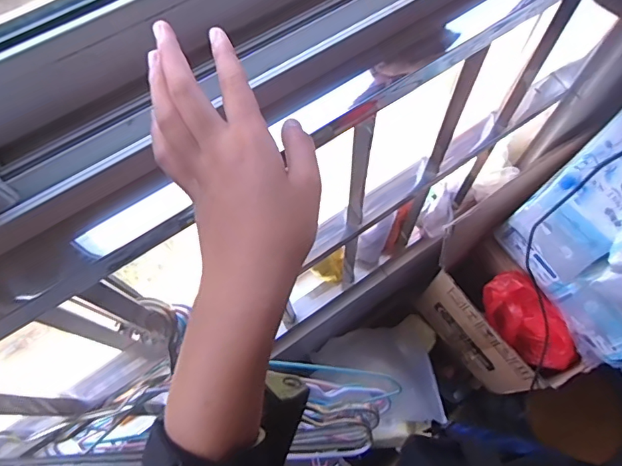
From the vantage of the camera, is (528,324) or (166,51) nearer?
(166,51)

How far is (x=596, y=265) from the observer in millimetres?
712

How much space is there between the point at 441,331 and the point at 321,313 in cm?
33.7

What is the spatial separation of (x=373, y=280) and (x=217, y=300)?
0.709 m

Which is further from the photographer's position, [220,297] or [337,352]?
[337,352]

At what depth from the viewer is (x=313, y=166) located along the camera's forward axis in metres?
0.263

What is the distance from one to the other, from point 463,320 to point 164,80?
0.807m

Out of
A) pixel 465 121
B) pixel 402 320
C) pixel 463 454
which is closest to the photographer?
pixel 463 454

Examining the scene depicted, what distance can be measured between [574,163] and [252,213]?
592mm

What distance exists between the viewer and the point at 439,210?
2.972 feet

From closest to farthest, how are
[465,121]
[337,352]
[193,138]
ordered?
[193,138] → [465,121] → [337,352]

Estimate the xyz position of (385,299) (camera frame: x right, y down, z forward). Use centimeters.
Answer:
(18.7, 16.6, 118.8)

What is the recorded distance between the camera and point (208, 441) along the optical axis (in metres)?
0.232

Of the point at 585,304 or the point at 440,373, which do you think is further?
the point at 440,373

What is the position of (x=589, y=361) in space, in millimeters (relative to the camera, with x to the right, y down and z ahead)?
(483, 223, 798)

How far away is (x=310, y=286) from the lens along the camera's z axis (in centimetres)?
87.3

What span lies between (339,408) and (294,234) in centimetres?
35.6

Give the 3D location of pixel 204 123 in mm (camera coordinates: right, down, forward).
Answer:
(-57, -59, 265)

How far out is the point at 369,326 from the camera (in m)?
1.193

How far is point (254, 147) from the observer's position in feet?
0.825

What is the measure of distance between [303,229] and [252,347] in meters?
0.064

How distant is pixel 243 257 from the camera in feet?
0.791

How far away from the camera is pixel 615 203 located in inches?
25.31
